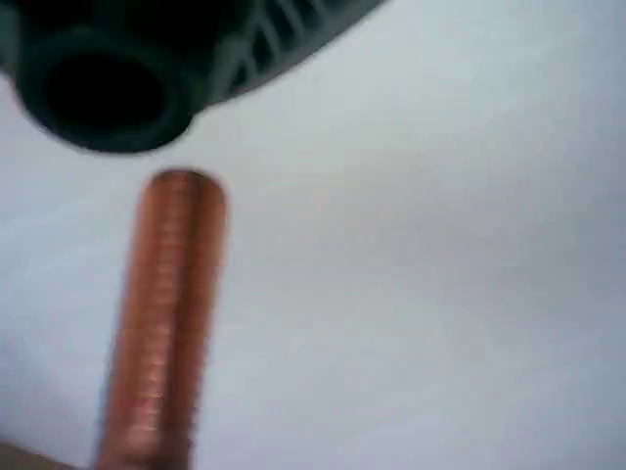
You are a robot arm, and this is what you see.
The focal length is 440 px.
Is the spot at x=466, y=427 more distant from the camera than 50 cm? no
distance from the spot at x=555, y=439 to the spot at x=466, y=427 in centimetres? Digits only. 4.0
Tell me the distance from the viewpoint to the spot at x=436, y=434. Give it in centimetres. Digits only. 21.2
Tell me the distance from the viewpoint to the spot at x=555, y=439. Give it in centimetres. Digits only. 20.6
